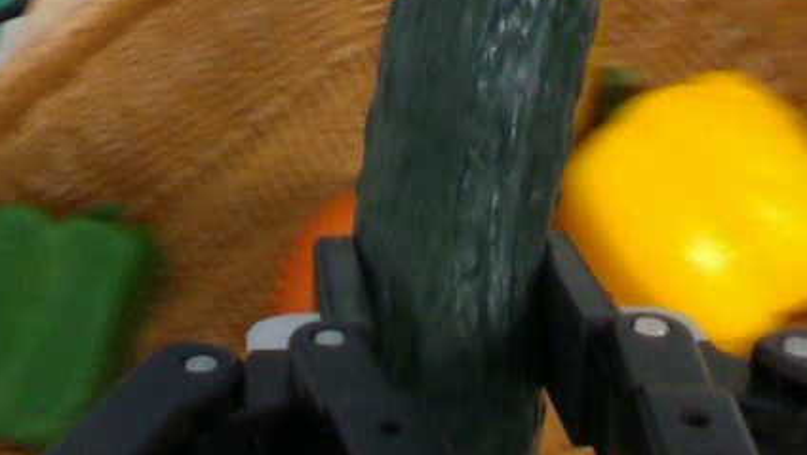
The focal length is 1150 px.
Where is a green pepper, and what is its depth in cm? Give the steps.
Location: (44, 301)
Edge pixels: (25, 445), (60, 219)
Size in pixels = sqrt((60 - 25)^2 + (445 - 219)^2) = 229 px
Real size: about 7.1 cm
Depth = focal length * real size / size in pixels = 1150 * 7.1 / 229 = 35.7 cm
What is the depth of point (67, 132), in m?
0.395
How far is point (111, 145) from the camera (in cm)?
40.1
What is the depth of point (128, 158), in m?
0.403
